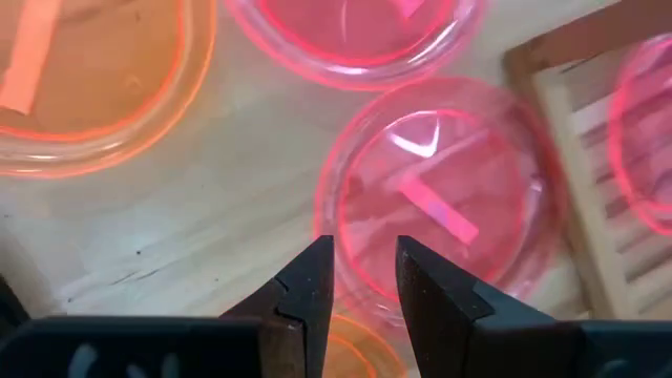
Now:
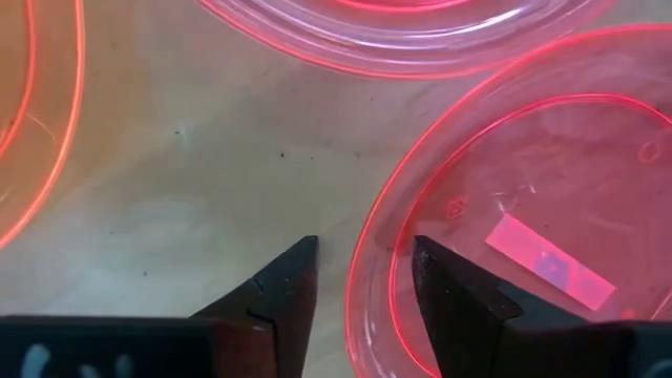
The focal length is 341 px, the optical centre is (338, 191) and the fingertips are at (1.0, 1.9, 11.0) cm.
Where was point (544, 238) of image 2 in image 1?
[432, 191]
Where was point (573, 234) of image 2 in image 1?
[451, 191]
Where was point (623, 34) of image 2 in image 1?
[458, 81]
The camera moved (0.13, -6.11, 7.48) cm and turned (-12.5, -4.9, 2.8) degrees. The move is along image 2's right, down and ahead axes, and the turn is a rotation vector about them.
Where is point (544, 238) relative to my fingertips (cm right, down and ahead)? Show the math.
Match in image 1: (432, 191)
Lens distortion: small
With the camera's turn undone = (432, 191) rotated by (12.5, 4.9, -2.8) degrees = (465, 109)
Parallax in y = 109 - 238 = -129 px
Pixels from centre = 109 - 191 = -82 px
Depth = (focal length · move down - pixels from centre · move ahead) / parallax = (341 · (-6.11) - (-82) · 7.48) / (-129) = (-2083.51 - (-613.36)) / (-129) = -1470.15 / (-129) = 11.4 cm
Right of the camera = (x - centre x) · depth / focal length = (544 - 338) · 11.4 / 341 = 6.9 cm
Down from the camera = (y - centre y) · depth / focal length = (238 - 191) · 11.4 / 341 = 1.6 cm
From the fingertips = (right, down, depth) - fingertips = (6.9, 1.6, 11.4) - (1.0, 1.9, 11.0) = (5.9, -0.3, 0.4) cm
Would closing now pinch that exact spot? no
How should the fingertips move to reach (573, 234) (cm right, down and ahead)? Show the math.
Match in image 1: (451, 191)
Lens distortion: small
With the camera's turn undone = (451, 191) rotated by (12.5, 4.9, -2.8) degrees = (486, 107)
Parallax in y = 107 - 234 = -127 px
Pixels from centre = 107 - 191 = -84 px
Depth = (focal length · move down - pixels from centre · move ahead) / parallax = (341 · (-6.11) - (-84) · 7.48) / (-127) = (-2083.51 - (-628.32)) / (-127) = -1455.19 / (-127) = 11.5 cm
Right of the camera ≈ 8.1 cm
Down from the camera ≈ 1.5 cm
From the fingertips = (right, down, depth) - fingertips = (8.1, 1.5, 11.5) - (1.0, 1.9, 11.0) = (7.1, -0.4, 0.5) cm
Would closing now pinch that exact spot? no
